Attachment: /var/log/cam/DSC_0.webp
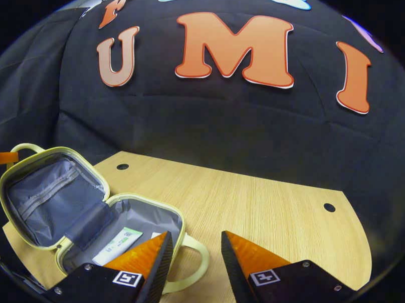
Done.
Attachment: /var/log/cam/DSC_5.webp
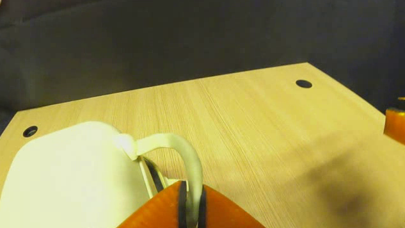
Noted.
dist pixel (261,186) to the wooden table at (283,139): 0.149 metres
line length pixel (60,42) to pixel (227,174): 0.551 metres
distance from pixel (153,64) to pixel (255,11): 0.346 metres
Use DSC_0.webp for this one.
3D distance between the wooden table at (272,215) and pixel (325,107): 0.401 metres
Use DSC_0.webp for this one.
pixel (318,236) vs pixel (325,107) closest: pixel (318,236)
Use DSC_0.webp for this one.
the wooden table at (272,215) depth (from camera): 0.393 metres
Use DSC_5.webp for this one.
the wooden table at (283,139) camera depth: 0.447 metres
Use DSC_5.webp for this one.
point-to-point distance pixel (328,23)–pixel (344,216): 0.676 metres
